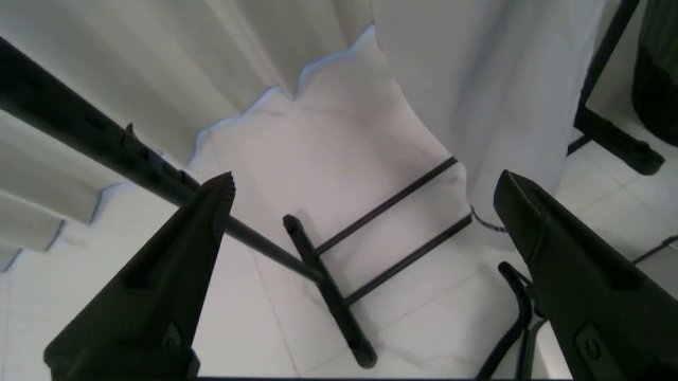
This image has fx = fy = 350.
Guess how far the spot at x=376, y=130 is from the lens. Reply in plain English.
In this image, the depth of the spot at x=376, y=130 is roughly 95.9 centimetres.
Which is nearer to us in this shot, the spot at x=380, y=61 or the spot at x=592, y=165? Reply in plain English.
Looking at the spot at x=380, y=61 and the spot at x=592, y=165, what sits nearer the lens is the spot at x=592, y=165.
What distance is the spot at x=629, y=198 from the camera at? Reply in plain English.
The camera sees the spot at x=629, y=198 at a depth of 70.6 centimetres.
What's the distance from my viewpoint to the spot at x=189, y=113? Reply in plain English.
The depth of the spot at x=189, y=113 is 107.4 centimetres.
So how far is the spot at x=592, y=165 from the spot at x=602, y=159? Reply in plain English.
Going straight from the spot at x=592, y=165 to the spot at x=602, y=159 covers 2.5 centimetres.
